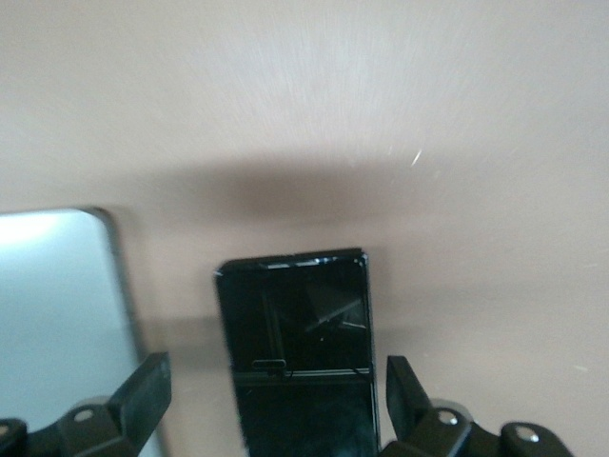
The spot at (68,212) to the phone @ (296,347), how far, in millimetres? Answer: Around 120 mm.
What's the range from the camera to the phone @ (296,347), in millimetres? Answer: 172 mm, roughly.
Tell me the distance from the viewpoint to the spot at (324,367). (in millimetres) Answer: I'd say 175 mm.
Please tell me the depth of the spot at (304,292) as seen from the camera. (in millimetres) Answer: About 166 mm from the camera.
